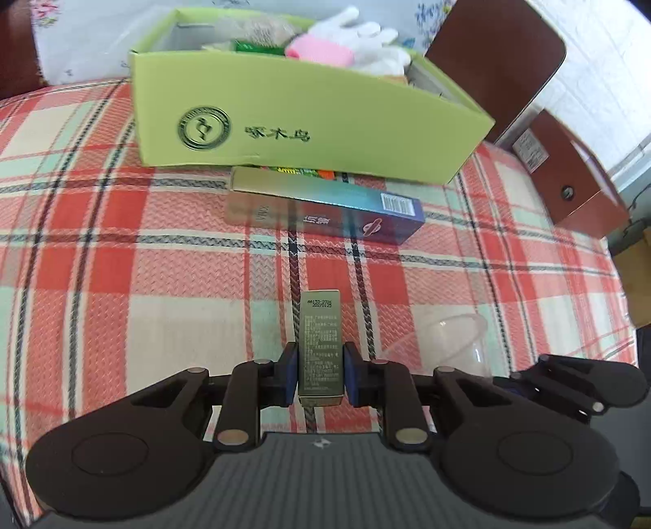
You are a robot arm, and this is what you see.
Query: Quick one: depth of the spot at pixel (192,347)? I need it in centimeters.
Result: 17 cm
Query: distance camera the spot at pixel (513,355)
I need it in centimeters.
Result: 25 cm
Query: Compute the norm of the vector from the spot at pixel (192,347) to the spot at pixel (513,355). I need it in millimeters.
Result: 284 mm
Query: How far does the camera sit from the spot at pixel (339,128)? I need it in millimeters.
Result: 194 mm
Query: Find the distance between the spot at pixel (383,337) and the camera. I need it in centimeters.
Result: 21 cm
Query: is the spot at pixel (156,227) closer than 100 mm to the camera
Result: nope
